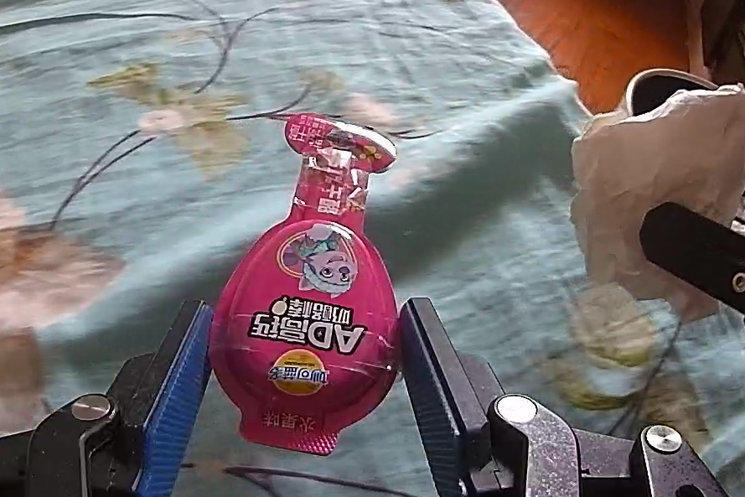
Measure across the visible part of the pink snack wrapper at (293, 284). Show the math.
Real size: about 3.9 cm
Opposite edges: (225, 284), (392, 284)
Size in pixels = 392 - 225 = 167 px
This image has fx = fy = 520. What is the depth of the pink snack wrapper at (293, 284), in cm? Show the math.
Depth = focal length * real size / size in pixels = 520 * 3.9 / 167 = 12.1 cm
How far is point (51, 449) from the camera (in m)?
0.064
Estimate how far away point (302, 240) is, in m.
0.126
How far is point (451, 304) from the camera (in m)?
0.164
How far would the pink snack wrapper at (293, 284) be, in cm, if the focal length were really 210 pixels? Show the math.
Depth = focal length * real size / size in pixels = 210 * 3.9 / 167 = 4.9 cm
